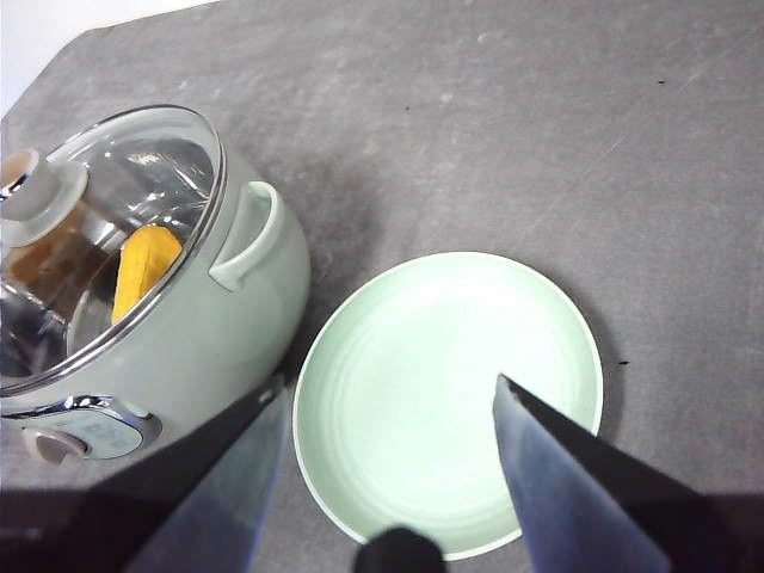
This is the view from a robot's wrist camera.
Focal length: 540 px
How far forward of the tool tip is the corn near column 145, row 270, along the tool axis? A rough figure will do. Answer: approx. 27 centimetres
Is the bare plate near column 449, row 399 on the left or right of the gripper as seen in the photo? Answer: right
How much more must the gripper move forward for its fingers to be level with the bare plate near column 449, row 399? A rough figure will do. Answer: approx. 18 centimetres
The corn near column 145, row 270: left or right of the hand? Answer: left
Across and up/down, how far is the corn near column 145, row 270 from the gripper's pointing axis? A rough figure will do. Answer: left 18 centimetres, down 6 centimetres
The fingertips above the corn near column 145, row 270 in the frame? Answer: no
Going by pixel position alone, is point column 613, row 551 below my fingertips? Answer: yes
